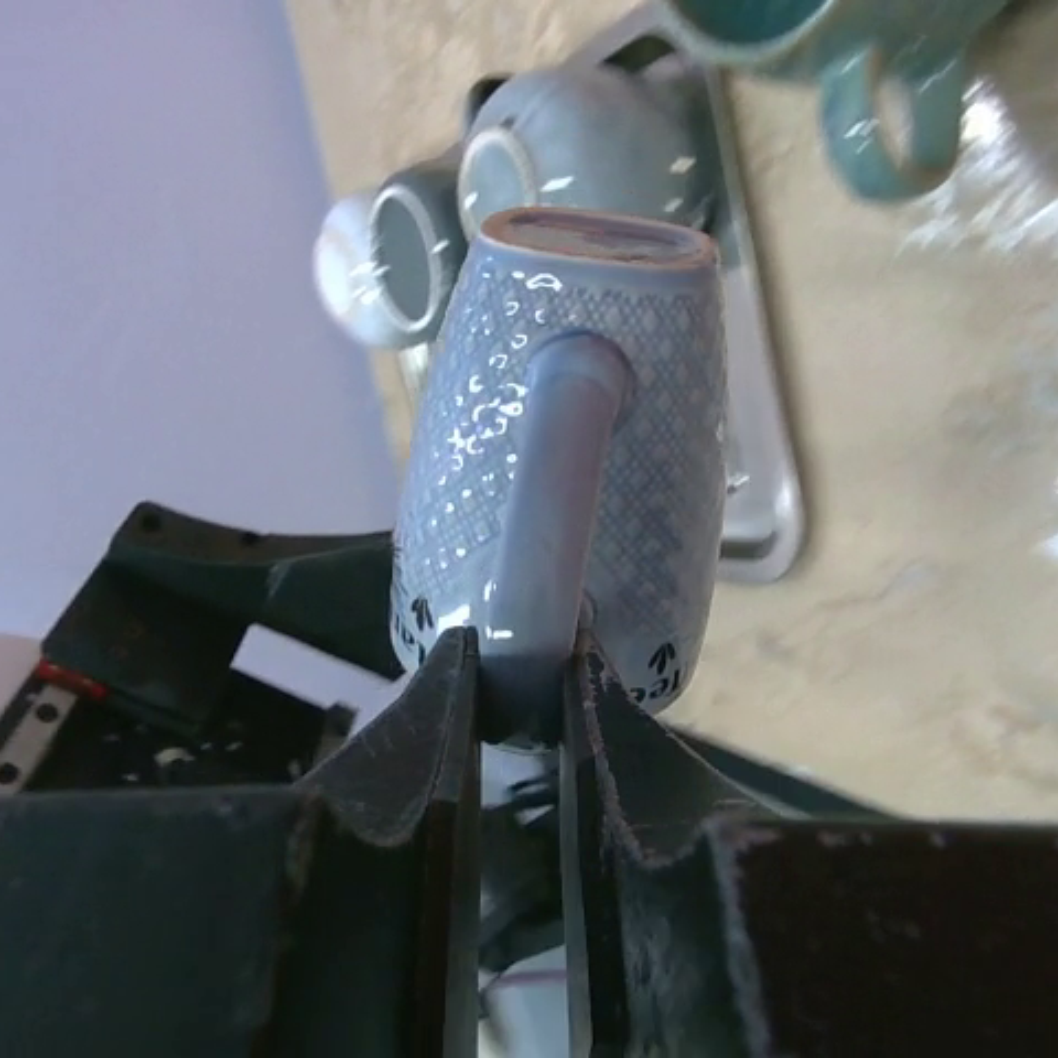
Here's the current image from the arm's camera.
- Which would survive longer if the image were gradually cropped from the left: the teal mug at [851, 45] or the grey mug at [567, 463]?
A: the teal mug
B: the grey mug
- A: the teal mug
- Is the claim 'the teal mug at [851, 45] is nearer the camera than the handle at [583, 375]' true?
A: no
B: yes
- A: no
- Working left-to-right across the frame, which of the teal mug at [851, 45] and the handle gets handled last, the handle or the teal mug at [851, 45]?
A: the handle
B: the teal mug
- B: the teal mug
- Would it be a mistake to say the grey mug at [567, 463] is farther from the camera than the teal mug at [851, 45]?
A: no
B: yes
- B: yes
